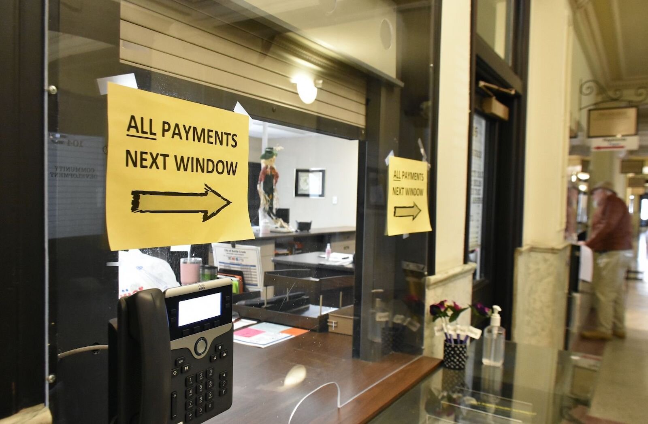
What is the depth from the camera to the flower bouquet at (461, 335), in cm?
156.4
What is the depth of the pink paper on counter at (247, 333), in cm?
95.6
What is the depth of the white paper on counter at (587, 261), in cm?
470.3
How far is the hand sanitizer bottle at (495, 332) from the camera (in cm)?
164.1
